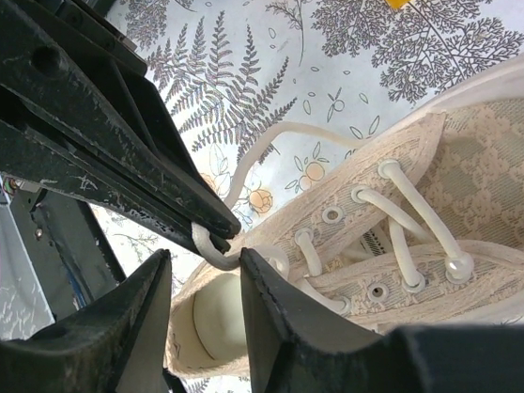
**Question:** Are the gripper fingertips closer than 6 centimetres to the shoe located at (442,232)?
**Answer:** No.

